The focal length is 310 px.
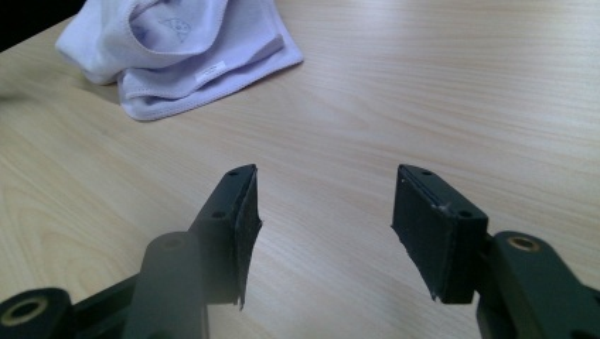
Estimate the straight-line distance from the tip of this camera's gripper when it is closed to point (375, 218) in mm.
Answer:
59

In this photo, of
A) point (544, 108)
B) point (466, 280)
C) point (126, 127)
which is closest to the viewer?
point (466, 280)

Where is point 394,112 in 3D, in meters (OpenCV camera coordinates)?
(0.064, -0.039, 0.209)

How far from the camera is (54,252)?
7.32 inches

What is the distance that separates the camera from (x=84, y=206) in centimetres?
20.6

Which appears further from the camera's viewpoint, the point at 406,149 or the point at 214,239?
the point at 406,149

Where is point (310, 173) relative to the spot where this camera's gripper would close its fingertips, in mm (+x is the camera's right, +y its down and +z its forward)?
(-2, -4, 74)

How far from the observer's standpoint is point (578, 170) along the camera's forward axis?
15.5 cm

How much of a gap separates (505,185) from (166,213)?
19.0cm

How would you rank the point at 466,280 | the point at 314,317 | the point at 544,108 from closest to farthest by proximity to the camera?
the point at 466,280 → the point at 314,317 → the point at 544,108

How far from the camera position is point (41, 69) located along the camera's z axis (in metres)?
0.406

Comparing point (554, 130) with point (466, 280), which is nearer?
point (466, 280)

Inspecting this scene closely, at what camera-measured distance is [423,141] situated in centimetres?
18.7

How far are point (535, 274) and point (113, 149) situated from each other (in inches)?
10.62

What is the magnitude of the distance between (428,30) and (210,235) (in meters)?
0.272

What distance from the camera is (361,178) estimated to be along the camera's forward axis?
178 millimetres

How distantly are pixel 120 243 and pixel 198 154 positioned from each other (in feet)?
0.243

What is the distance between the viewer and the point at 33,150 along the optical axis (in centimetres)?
27.3

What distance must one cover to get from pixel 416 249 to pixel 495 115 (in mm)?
147

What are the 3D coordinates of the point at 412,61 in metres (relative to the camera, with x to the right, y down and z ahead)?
(0.089, -0.085, 0.242)

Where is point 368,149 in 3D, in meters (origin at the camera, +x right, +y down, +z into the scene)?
(0.043, -0.013, 0.192)

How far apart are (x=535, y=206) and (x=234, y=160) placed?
0.171 m

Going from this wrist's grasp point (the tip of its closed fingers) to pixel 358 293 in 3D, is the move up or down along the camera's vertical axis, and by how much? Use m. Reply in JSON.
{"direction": "down", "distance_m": 0.049}

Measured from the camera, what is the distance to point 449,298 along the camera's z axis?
73mm

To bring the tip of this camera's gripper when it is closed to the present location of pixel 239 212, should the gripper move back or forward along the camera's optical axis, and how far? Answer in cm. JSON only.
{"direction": "back", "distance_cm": 3.4}

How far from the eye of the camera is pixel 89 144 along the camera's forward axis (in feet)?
0.840

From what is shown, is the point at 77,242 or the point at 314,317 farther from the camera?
the point at 77,242
